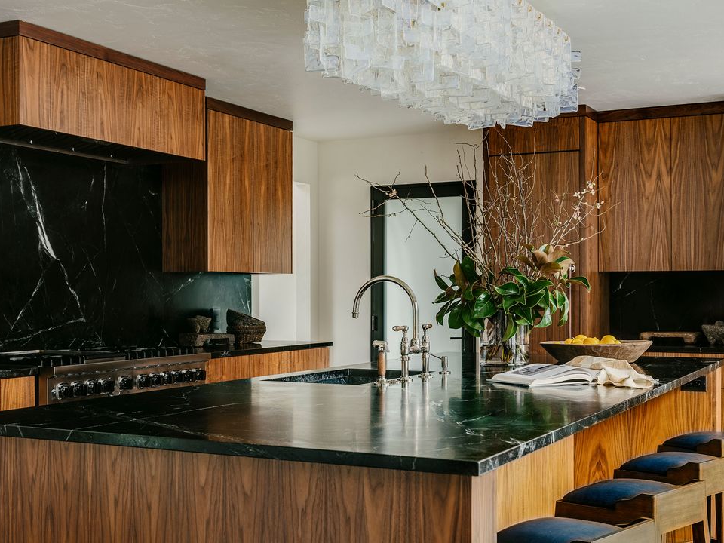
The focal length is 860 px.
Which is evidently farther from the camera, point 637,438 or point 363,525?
point 637,438

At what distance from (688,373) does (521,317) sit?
690mm

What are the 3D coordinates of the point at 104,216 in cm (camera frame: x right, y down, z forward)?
(-153, -32, 509)

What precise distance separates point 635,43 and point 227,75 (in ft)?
7.24

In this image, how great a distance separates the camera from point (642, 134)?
19.2 ft

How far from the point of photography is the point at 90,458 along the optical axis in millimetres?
2032

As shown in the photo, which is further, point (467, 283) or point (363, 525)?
point (467, 283)

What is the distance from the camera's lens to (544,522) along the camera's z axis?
2.06 m

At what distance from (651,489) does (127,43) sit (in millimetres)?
3186

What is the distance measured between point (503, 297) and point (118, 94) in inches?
87.9

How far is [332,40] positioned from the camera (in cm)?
275

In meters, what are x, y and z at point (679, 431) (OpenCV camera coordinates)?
(1.40, 0.70, 3.81)

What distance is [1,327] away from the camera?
435cm

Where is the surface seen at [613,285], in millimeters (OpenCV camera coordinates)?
(1838, 102, 6321)

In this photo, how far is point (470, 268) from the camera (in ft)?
12.1

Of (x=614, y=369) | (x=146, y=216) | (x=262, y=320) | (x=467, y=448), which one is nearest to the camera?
(x=467, y=448)

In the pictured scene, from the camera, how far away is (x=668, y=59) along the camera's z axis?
459 centimetres

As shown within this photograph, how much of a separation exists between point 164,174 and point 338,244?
6.50 feet

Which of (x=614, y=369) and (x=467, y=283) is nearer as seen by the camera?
(x=614, y=369)

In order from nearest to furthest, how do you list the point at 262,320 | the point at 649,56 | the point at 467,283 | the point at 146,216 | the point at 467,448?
the point at 467,448 → the point at 467,283 → the point at 649,56 → the point at 146,216 → the point at 262,320

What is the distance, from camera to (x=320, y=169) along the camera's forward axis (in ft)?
23.9

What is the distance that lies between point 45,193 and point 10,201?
10.0 inches

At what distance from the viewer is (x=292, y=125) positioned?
6.27m
